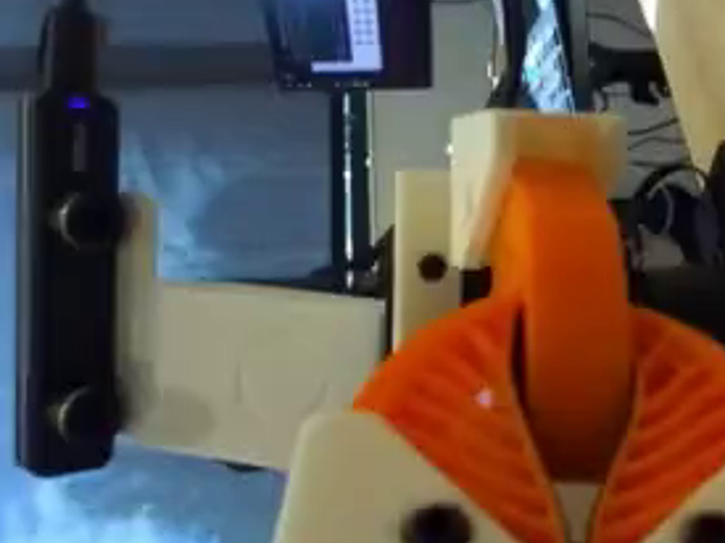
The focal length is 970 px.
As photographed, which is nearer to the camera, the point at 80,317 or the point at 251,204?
the point at 80,317

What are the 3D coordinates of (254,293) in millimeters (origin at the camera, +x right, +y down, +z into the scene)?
(-32, 7, 314)

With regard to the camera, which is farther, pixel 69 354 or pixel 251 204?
pixel 251 204

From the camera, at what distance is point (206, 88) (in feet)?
12.56

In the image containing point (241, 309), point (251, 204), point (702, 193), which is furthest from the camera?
point (251, 204)

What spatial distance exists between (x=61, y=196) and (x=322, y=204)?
10.913ft

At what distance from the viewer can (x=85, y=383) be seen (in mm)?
328

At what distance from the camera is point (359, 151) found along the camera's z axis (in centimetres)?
369.7

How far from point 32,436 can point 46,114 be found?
0.10m

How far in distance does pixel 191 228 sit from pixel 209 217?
7.3 cm

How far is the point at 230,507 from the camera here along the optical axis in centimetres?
319.6

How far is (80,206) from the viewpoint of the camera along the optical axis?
0.32m

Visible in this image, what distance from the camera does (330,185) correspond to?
3.66 m

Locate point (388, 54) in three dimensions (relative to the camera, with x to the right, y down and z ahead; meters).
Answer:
(0.063, -0.484, 2.178)

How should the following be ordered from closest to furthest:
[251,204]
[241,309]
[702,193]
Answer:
[241,309], [702,193], [251,204]

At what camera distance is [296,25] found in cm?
213.4

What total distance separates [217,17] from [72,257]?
3.79 m

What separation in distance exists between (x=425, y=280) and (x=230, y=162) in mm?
3503

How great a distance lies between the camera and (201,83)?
3.84m

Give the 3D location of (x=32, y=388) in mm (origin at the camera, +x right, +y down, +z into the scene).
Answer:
(-100, 36, 325)

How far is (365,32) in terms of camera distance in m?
2.14

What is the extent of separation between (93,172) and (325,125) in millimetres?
3470
